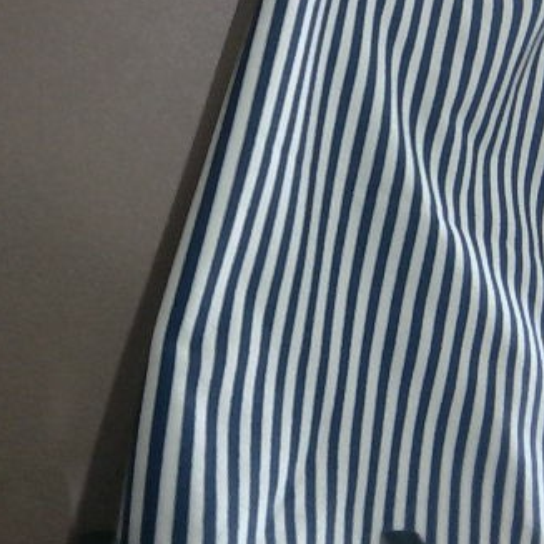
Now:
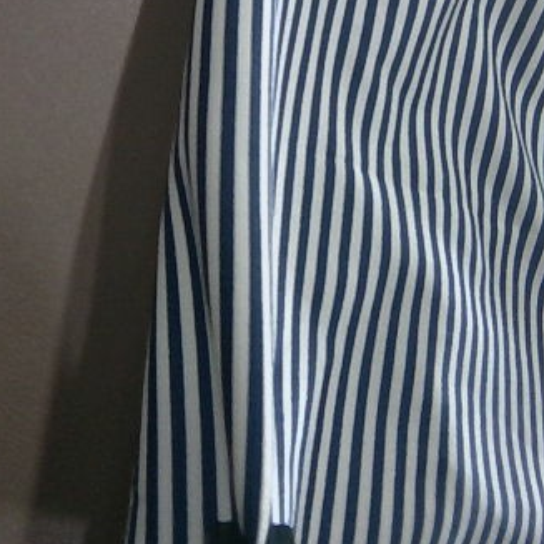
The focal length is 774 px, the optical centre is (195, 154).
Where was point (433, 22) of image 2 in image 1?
[509, 68]
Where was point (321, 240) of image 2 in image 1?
[397, 293]
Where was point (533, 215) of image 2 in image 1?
out of view
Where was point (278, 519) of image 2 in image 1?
out of view
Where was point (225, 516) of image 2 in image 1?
out of view
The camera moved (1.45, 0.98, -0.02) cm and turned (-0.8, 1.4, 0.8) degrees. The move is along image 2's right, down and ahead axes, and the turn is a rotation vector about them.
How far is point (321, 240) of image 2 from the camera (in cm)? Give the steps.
Match in image 1: (397, 293)
Lens distortion: small
Without the rotation = (397, 293) rotated by (0.8, -1.4, -0.8) degrees = (378, 278)
Disparity in x = 378 - 321 = 57 px
Pixels from centre = 378 - 195 = 183 px
Depth = (focal length * move right - pixels from centre * move ahead) / disparity = (774 * 1.45 - 183 * (-0.02)) / 57 = (1122.3 - (-3.66)) / 57 = 1125.96 / 57 = 19.8 cm
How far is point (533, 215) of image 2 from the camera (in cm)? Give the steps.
Match in image 1: out of view, so can't triangulate
Depth: about 23.6 cm
